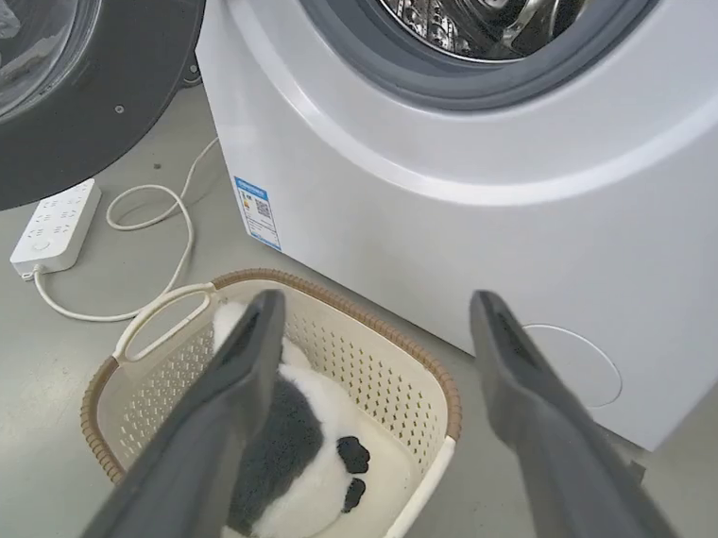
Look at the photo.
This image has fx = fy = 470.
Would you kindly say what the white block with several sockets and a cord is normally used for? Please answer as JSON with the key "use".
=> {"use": "supplying electricity to several plugged-in devices"}
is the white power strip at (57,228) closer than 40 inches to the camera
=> Yes
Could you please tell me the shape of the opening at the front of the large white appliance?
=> Round
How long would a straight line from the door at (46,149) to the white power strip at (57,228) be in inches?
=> ~17.1 inches
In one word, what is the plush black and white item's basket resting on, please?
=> Floor
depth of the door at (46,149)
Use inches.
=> Roughly 16.5 inches from the viewpoint.
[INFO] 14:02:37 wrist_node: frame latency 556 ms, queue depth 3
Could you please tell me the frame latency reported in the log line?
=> 556 ms
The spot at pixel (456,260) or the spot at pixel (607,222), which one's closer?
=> Looks like the spot at pixel (607,222).
